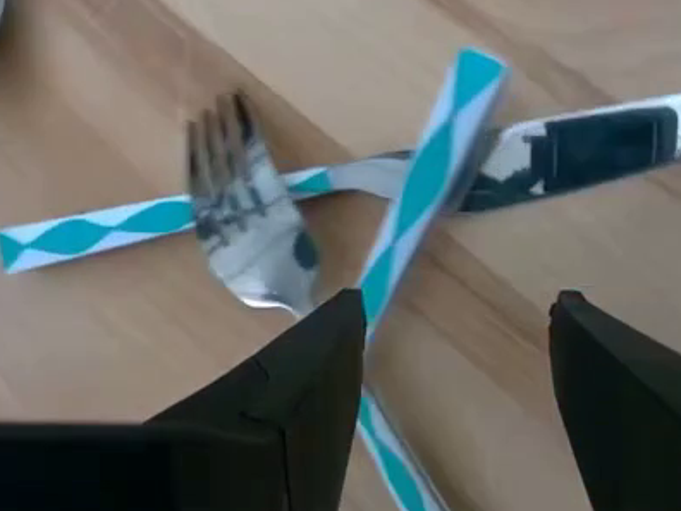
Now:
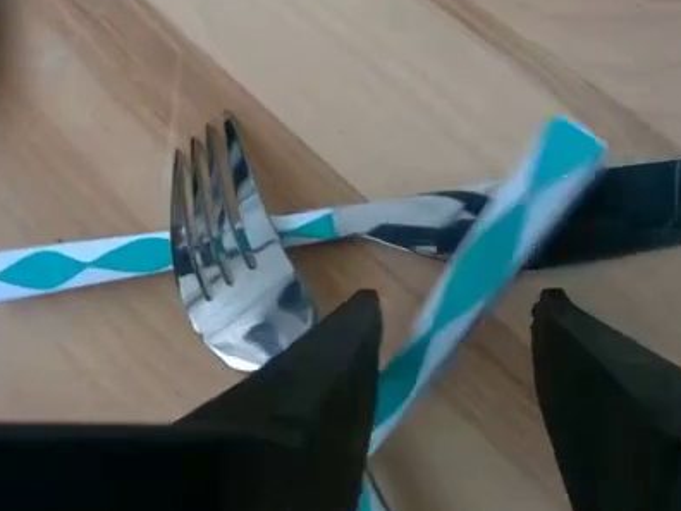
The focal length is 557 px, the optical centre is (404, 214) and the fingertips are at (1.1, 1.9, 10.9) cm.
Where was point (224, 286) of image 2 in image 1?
[239, 237]
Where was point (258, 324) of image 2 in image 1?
[272, 266]
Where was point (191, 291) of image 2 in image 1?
[211, 244]
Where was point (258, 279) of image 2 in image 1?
[271, 230]
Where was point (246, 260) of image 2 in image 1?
[259, 214]
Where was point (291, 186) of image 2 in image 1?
[292, 149]
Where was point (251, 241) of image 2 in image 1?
[263, 198]
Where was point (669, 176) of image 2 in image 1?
[599, 122]
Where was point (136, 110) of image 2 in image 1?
[148, 91]
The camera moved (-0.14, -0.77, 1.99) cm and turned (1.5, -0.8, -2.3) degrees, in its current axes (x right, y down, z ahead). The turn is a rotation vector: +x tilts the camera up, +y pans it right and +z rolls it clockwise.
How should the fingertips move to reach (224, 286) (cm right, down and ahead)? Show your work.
Same point in image 1: (239, 237)
Lens distortion: small
Without the rotation = (239, 237) rotated by (-1.5, 0.8, 2.3) degrees = (246, 245)
Shift in y = 245 - 286 = -41 px
Pixels from centre = 245 - 214 = 31 px
Depth = (focal length * move down - pixels from centre * move ahead) / shift = (557 * (-0.77) - 31 * 1.99) / (-41) = (-428.89 - 61.69) / (-41) = -490.58 / (-41) = 12.0 cm
Right of the camera = (x - centre x) * depth / focal length = (224 - 404) * 12.0 / 557 = -3.9 cm
Down from the camera = (y - centre y) * depth / focal length = (286 - 214) * 12.0 / 557 = 1.6 cm
From the fingertips = (right, down, depth) - fingertips = (-3.9, 1.6, 12.0) - (1.1, 1.9, 10.9) = (-5.0, -0.3, 1.1) cm
Would closing now pinch that exact spot? maybe
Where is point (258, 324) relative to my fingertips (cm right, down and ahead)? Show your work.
Same point in image 1: (272, 266)
Lens distortion: small
Without the rotation = (272, 266) rotated by (-1.5, 0.8, 2.3) degrees = (278, 275)
Shift in y = 275 - 324 = -49 px
Pixels from centre = 275 - 214 = 61 px
Depth = (focal length * move down - pixels from centre * move ahead) / shift = (557 * (-0.77) - 61 * 1.99) / (-49) = (-428.89 - 121.39) / (-49) = -550.28 / (-49) = 11.2 cm
Right of the camera = (x - centre x) * depth / focal length = (258 - 404) * 11.2 / 557 = -2.9 cm
Down from the camera = (y - centre y) * depth / focal length = (324 - 214) * 11.2 / 557 = 2.2 cm
From the fingertips = (right, down, depth) - fingertips = (-2.9, 2.2, 11.2) - (1.1, 1.9, 10.9) = (-4.0, 0.3, 0.3) cm
Would closing now pinch that exact spot? maybe
